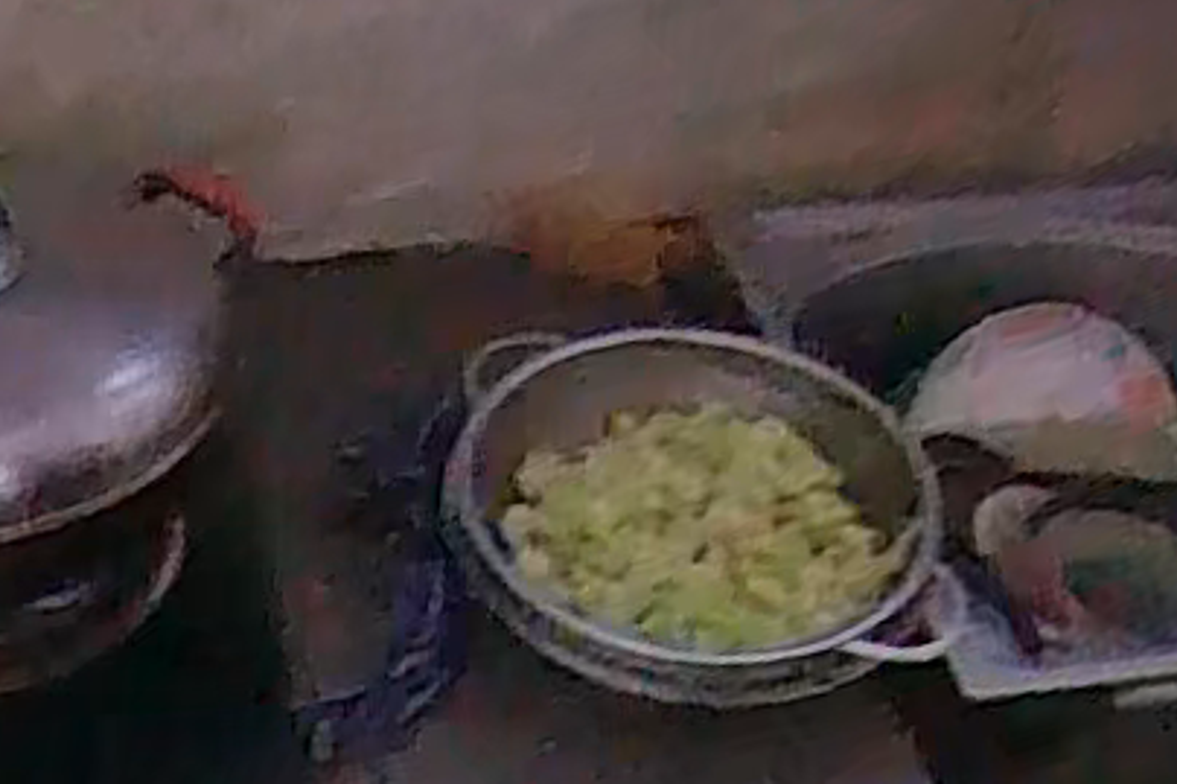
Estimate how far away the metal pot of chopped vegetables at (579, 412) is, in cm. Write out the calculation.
Endpoints: (442, 516), (939, 516)
Actual span ≈ 26.2 cm
Span in pixels = 939 − 442 = 497 px
Focal length ≈ 1650 px
Depth = focal length × actual span ÷ span in pixels = 1650 × 26.2 ÷ 497 = 87.0 cm
